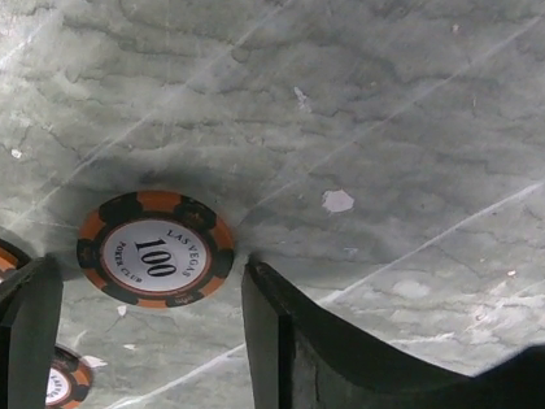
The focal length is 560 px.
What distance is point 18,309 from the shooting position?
10.0cm

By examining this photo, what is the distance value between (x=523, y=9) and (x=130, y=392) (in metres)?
0.155

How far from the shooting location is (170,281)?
0.477 ft

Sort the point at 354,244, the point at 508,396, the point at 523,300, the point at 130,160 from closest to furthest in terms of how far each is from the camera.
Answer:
the point at 508,396 → the point at 130,160 → the point at 354,244 → the point at 523,300

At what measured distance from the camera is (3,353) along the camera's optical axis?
0.301 ft

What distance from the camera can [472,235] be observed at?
0.151m

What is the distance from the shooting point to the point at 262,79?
11.5 centimetres

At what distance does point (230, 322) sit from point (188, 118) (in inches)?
2.78

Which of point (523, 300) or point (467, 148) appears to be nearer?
point (467, 148)

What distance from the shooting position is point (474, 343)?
7.16 inches

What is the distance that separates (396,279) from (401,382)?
9.1 centimetres

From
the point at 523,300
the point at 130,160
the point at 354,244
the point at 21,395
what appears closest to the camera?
the point at 21,395

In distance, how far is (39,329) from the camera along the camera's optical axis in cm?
11.8

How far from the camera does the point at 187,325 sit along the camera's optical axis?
0.164 meters

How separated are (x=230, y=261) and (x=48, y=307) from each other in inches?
1.82

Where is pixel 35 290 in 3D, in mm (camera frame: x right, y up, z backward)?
(-51, -19, -115)

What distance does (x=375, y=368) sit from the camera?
0.254 ft

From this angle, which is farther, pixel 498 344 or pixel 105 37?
pixel 498 344

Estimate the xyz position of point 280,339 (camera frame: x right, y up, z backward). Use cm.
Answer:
(0.1, -2.2, -9.6)

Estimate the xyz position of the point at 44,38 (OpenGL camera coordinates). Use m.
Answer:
(-0.044, 0.032, -0.103)

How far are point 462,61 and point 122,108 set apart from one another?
0.068 metres

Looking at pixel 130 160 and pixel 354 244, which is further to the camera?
pixel 354 244

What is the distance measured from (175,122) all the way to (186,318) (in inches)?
2.64
